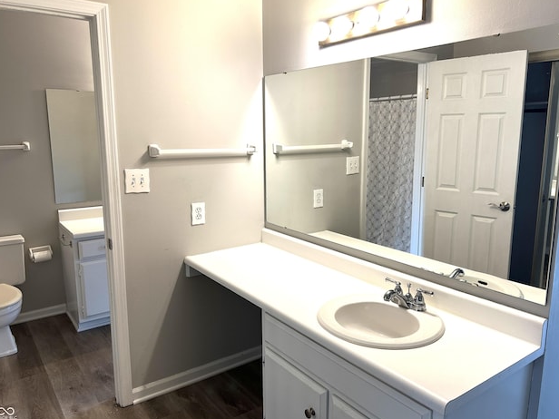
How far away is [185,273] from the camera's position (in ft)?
7.83

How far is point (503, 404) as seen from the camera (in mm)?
1358

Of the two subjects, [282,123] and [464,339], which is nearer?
[464,339]

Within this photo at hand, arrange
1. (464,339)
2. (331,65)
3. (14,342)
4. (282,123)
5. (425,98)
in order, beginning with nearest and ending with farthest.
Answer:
(464,339)
(425,98)
(331,65)
(282,123)
(14,342)

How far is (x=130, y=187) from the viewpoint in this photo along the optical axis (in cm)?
214

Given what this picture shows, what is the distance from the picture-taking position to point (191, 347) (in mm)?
2495

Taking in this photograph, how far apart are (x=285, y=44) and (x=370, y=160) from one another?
80 cm

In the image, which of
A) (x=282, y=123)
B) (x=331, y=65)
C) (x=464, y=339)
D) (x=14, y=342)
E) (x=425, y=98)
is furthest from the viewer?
(x=14, y=342)

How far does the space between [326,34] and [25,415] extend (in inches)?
93.3

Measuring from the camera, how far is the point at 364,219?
2.07 metres

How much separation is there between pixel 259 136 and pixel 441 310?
1.38 meters

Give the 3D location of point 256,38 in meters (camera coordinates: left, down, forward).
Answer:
(0.13, -0.94, 2.43)

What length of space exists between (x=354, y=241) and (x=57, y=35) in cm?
261

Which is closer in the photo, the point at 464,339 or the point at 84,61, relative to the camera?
the point at 464,339

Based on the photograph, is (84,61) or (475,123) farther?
(84,61)

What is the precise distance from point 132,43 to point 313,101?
2.99 ft

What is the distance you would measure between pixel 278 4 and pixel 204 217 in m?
1.19

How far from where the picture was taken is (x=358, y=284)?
6.36 feet

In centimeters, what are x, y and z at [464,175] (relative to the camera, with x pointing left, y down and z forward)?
(-67, -12, 162)

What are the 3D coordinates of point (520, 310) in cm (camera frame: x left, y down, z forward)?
(-78, 33, 144)

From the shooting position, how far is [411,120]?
5.91 feet

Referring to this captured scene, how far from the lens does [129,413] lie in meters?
2.26

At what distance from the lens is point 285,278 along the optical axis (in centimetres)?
200
